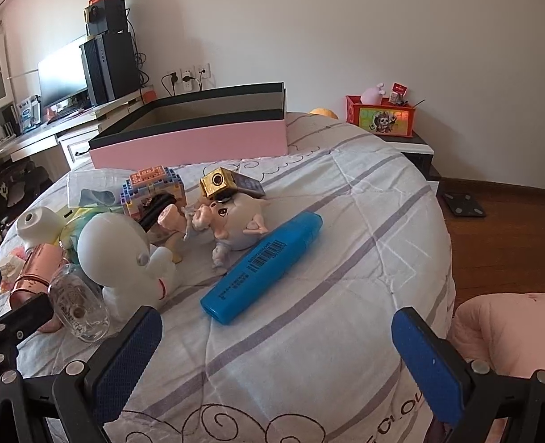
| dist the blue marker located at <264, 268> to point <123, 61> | 151.2 cm |
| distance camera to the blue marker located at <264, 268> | 16.3 cm |
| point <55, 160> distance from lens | 174.4 cm |
